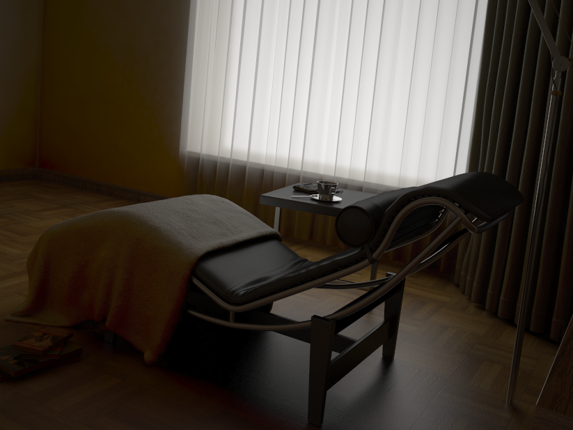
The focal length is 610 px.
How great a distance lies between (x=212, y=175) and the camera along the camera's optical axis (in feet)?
14.4

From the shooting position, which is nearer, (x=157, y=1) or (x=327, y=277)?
(x=327, y=277)

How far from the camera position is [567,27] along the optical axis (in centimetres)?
261

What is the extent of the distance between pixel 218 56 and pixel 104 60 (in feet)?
4.02

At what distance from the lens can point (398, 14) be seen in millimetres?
3503

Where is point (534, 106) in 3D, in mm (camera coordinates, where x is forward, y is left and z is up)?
(2775, -1140, 495)

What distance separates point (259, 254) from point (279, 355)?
0.39 meters

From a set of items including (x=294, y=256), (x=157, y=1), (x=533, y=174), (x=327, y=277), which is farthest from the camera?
(x=157, y=1)

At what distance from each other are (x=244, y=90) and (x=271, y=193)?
1.46 meters

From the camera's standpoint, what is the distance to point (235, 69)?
4.18 m

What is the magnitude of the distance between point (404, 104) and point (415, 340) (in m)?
1.51

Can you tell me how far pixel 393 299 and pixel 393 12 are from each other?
1886 mm

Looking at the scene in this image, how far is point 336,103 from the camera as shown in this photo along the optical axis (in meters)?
3.81

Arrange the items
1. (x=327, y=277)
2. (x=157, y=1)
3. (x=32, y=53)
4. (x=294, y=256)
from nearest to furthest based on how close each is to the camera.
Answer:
(x=327, y=277) < (x=294, y=256) < (x=157, y=1) < (x=32, y=53)

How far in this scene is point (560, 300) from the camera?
272 cm

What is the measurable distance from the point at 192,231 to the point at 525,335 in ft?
5.29

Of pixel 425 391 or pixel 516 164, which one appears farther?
pixel 516 164

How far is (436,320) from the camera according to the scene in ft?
9.62

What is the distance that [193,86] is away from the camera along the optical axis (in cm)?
433

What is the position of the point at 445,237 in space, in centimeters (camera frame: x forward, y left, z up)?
(169, -44, -6)

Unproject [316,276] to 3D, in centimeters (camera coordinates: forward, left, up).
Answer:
(194, -9, -19)

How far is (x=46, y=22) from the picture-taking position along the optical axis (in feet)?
17.1

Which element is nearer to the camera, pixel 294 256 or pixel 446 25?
pixel 294 256
